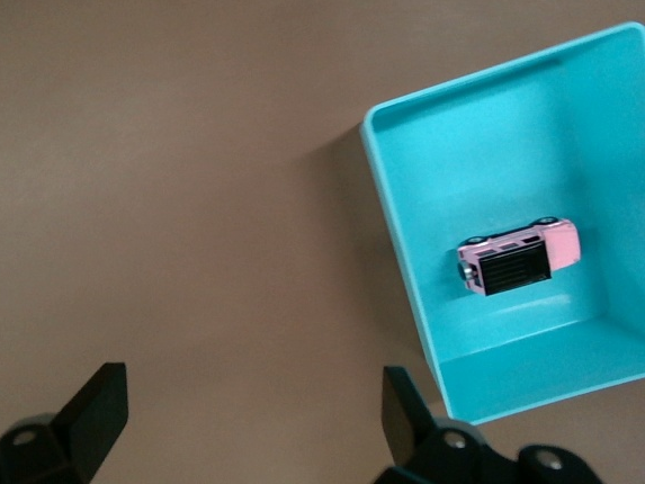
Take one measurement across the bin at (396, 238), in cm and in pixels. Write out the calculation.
Actual size: about 33.2 cm
Edges: (498, 65), (591, 391)
Size in pixels = sqrt((591 - 498)^2 + (391 - 65)^2) = 339 px
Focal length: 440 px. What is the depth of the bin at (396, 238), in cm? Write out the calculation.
Distance = focal length * actual size / size in pixels = 440 * 33.2 / 339 = 43.1 cm
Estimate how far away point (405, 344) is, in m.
0.508
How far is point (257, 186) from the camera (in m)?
0.475
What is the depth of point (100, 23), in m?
0.445
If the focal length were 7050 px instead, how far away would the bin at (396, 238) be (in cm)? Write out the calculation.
Distance = focal length * actual size / size in pixels = 7050 * 33.2 / 339 = 690.4 cm
